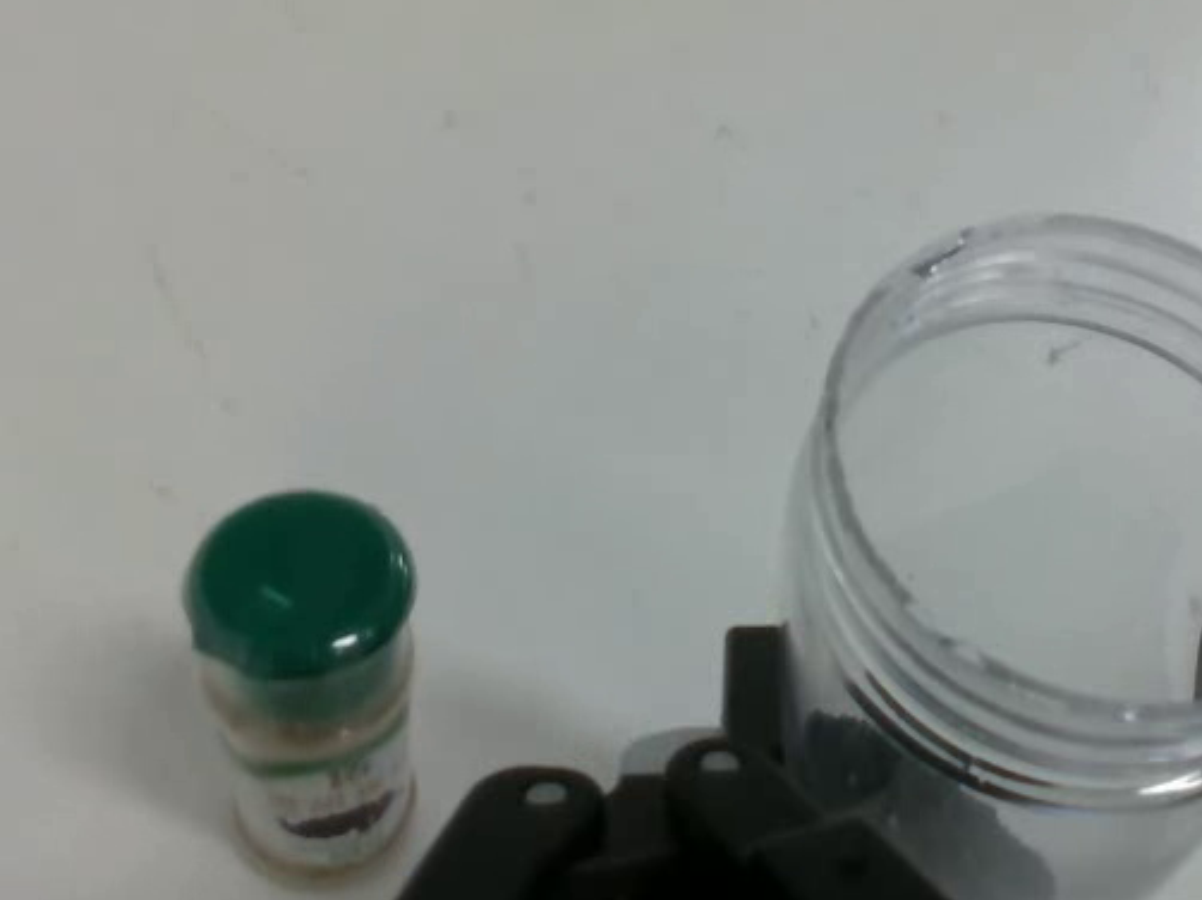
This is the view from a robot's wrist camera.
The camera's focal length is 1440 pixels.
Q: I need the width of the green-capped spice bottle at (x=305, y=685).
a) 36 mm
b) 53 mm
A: a) 36 mm
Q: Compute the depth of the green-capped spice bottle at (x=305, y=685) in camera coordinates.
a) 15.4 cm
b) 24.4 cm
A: b) 24.4 cm
